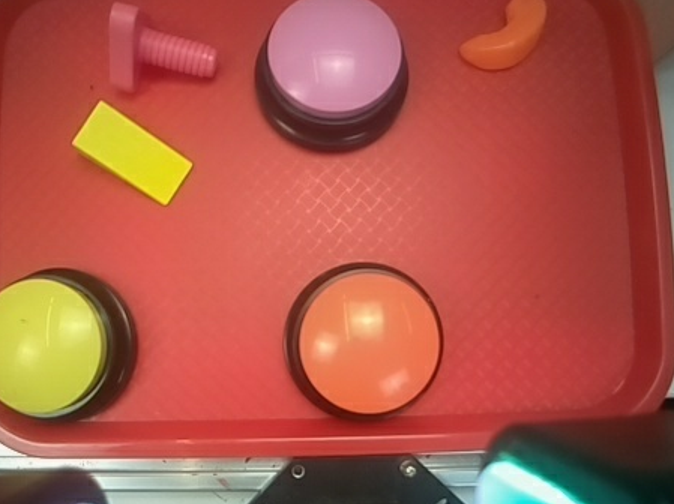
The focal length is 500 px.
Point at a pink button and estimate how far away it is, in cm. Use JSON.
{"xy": [333, 62], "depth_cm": 25.0}
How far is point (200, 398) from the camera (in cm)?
28.0
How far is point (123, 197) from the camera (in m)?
0.283
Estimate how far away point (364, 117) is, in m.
0.261
